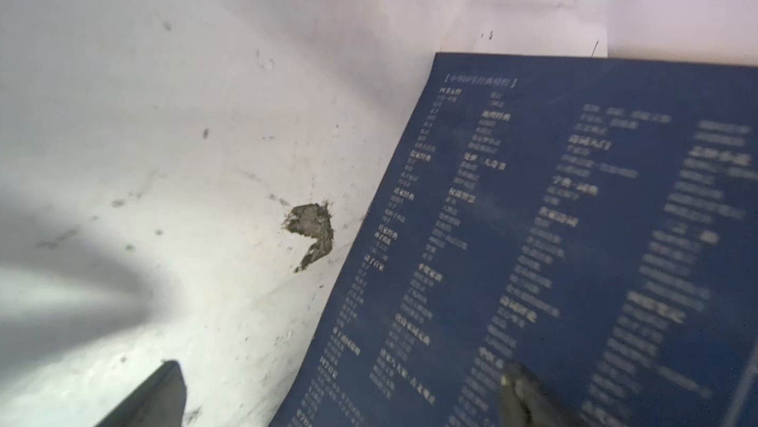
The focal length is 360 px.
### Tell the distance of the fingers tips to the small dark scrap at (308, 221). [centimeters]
I estimate 5.9 cm.

